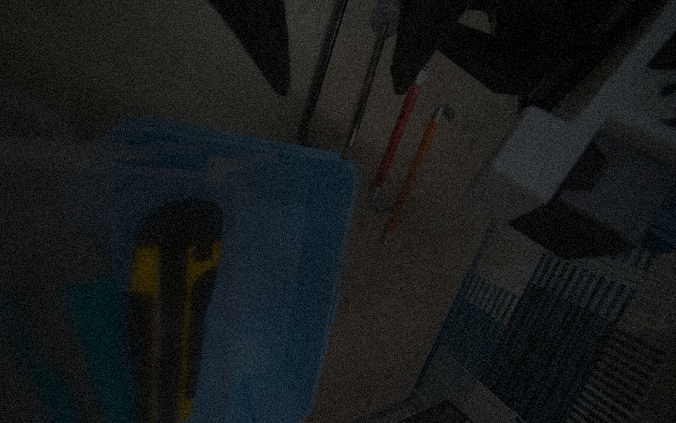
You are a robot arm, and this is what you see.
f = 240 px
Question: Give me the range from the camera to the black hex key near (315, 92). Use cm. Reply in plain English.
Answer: The camera is 22.4 centimetres from the black hex key near (315, 92).

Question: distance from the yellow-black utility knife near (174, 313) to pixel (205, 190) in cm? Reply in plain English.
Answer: Looks like 6.6 centimetres.

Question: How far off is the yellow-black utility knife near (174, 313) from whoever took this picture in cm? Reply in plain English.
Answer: About 13.1 centimetres.

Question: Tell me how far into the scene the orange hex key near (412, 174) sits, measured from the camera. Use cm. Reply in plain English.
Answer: Somewhere near 34.0 centimetres.

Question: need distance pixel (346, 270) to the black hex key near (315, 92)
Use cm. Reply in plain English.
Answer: 21.2 centimetres

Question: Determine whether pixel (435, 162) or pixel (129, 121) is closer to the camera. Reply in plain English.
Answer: Pixel (129, 121), it seems.

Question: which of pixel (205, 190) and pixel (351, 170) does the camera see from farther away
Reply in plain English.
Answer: It would be pixel (351, 170).

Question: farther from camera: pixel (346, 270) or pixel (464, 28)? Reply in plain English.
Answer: The farther one is pixel (346, 270).

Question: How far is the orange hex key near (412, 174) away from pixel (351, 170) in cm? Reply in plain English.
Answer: About 17.7 centimetres, straight-line.

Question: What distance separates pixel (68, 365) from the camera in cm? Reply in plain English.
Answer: Around 11.5 centimetres.

